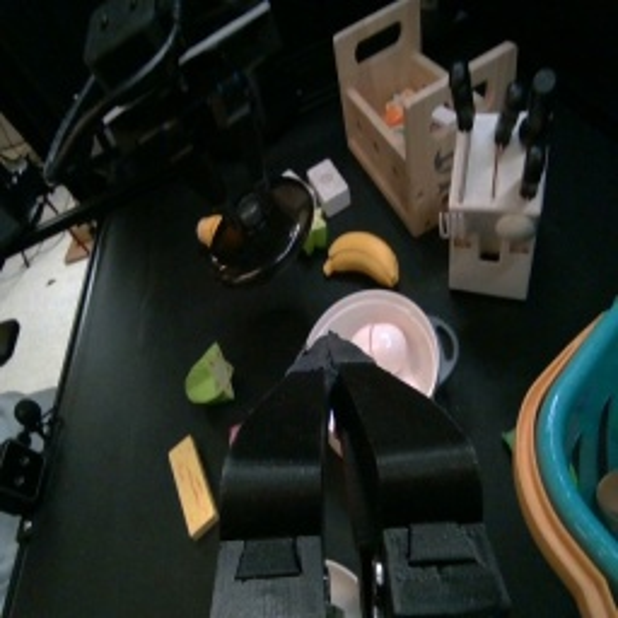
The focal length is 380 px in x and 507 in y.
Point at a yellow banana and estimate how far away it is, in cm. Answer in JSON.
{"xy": [368, 254], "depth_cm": 40.9}
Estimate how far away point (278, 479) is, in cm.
7.2
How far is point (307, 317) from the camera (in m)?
0.423
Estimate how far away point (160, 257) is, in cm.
55.9
